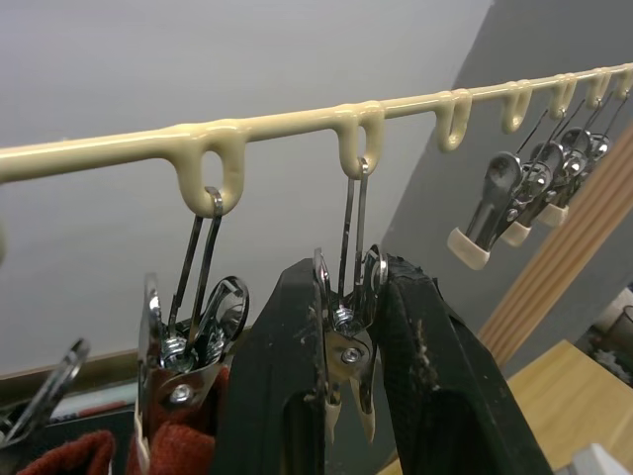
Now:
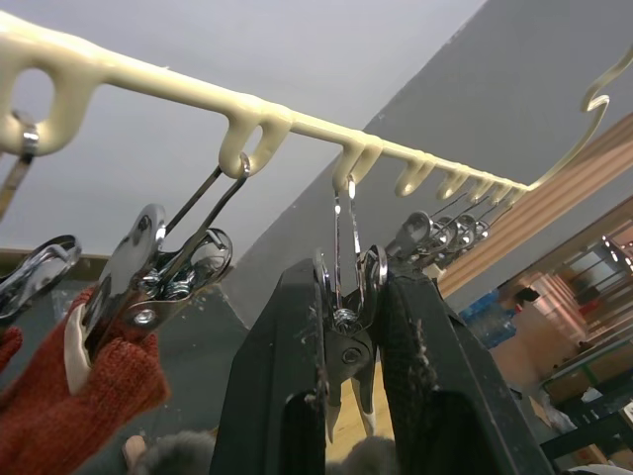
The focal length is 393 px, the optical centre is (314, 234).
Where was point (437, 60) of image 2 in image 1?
[486, 28]
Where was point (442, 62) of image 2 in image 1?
[493, 27]
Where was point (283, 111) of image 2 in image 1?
moved
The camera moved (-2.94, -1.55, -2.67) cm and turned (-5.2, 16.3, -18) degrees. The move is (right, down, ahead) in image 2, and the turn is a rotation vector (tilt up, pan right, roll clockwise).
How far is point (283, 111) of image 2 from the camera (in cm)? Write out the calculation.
In image 1: it moved, so can't triangulate
Depth ≈ 8.3 cm
